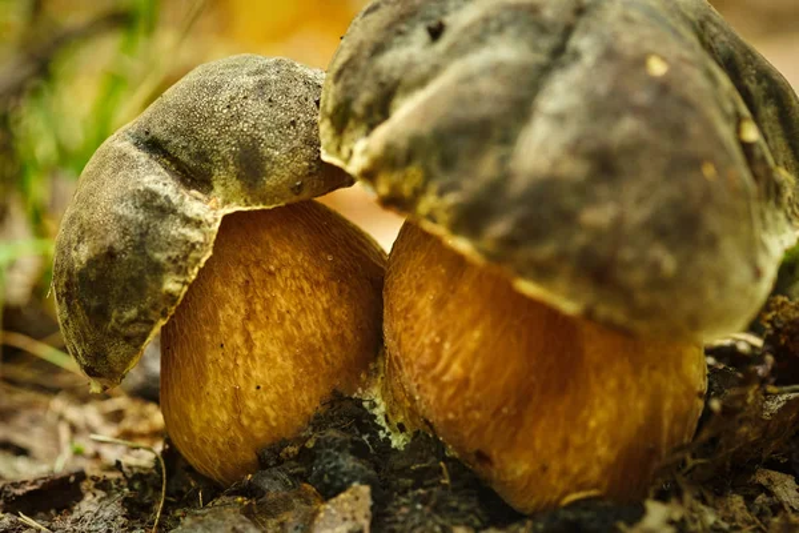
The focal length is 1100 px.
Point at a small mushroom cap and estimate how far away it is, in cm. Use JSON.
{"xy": [179, 200], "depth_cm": 20.3}
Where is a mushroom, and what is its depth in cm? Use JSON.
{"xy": [221, 260], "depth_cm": 22.4}
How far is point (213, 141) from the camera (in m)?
0.21
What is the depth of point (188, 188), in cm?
20.8
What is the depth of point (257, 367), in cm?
22.0
